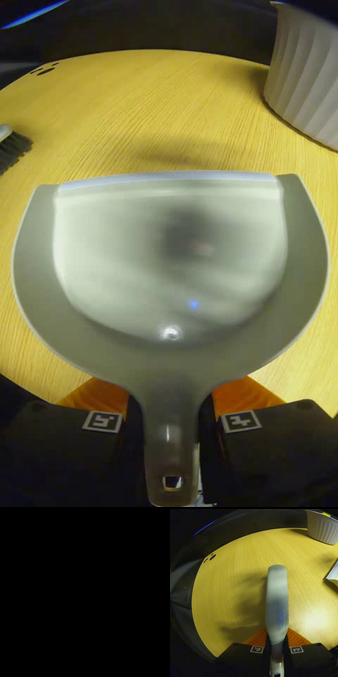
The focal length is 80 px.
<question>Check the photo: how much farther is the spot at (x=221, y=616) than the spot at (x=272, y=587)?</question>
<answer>78 millimetres.</answer>
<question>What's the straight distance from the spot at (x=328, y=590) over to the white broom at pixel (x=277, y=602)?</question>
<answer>155 millimetres.</answer>
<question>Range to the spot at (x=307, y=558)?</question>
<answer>158 millimetres.</answer>
